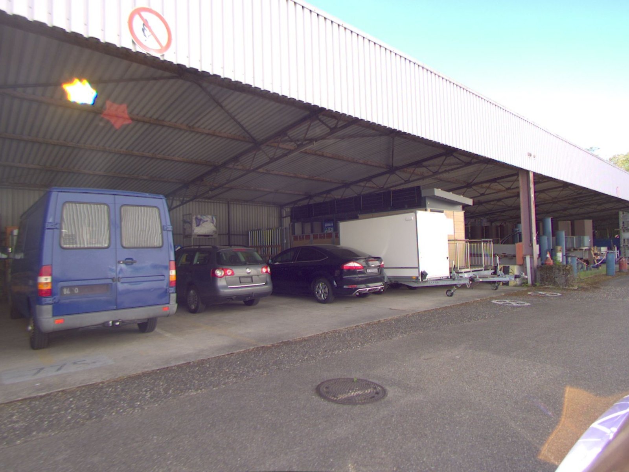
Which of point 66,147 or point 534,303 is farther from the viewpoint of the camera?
point 66,147

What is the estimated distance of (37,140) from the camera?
1109 cm

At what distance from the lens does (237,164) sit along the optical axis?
15.8 metres

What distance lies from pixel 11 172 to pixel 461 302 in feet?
52.1

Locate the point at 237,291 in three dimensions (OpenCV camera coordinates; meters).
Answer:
(-1.67, 1.14, 8.36)

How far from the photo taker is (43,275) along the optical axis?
494cm

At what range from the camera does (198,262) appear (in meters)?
8.87

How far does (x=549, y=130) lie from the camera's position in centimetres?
1520

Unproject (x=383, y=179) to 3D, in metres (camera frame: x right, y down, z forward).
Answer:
(3.64, -2.91, 21.05)

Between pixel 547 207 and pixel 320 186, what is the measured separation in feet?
96.7

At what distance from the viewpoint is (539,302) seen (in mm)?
9934

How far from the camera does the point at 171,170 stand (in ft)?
51.5

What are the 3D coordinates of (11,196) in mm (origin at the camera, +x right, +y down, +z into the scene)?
(-12290, -1539, 15089)

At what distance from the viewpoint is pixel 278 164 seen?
16.5 m

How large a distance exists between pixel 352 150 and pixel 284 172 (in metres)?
3.43

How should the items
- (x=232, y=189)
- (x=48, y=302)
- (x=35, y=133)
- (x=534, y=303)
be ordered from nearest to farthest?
(x=48, y=302) < (x=534, y=303) < (x=35, y=133) < (x=232, y=189)

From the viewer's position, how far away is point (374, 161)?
17.4 metres

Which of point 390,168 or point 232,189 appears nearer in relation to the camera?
point 390,168

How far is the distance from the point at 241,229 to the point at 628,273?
18.8 metres

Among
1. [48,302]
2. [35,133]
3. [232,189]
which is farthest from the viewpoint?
[232,189]

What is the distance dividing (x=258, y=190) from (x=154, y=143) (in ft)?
27.8

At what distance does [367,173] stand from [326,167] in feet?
8.75

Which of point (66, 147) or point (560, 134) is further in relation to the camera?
point (560, 134)
